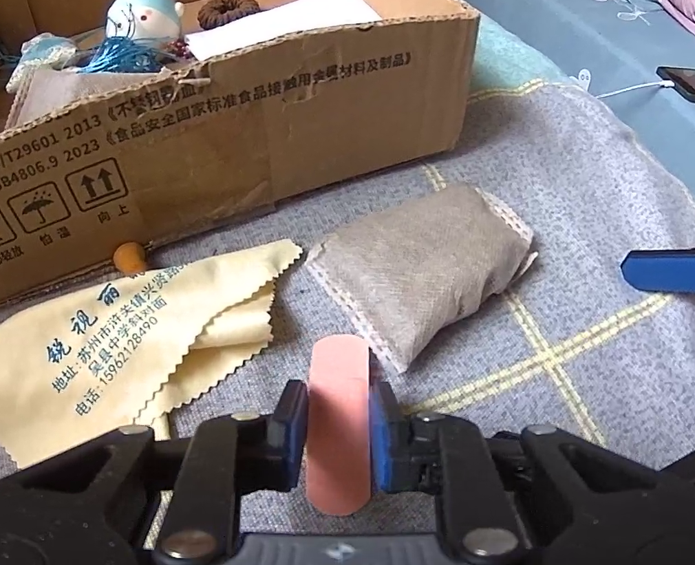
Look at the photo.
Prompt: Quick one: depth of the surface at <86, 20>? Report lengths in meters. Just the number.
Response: 0.310

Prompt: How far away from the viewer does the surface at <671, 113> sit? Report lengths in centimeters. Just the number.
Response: 52.8

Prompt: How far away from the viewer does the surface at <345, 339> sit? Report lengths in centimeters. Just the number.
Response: 17.4

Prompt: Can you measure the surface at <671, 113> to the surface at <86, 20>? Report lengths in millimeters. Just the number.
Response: 644

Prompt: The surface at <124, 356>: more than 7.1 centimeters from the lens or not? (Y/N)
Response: Y

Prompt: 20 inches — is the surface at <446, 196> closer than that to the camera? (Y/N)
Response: Y

